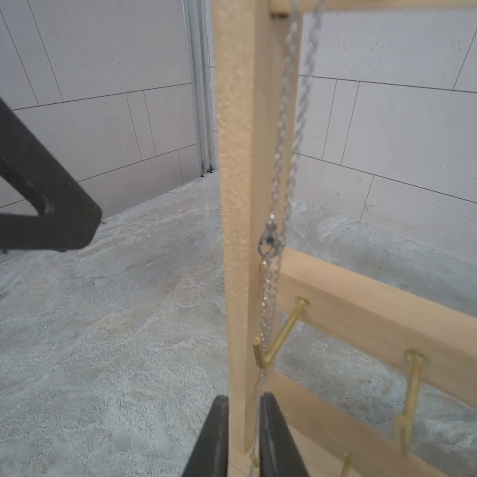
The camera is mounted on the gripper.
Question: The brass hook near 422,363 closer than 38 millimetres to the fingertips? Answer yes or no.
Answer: No

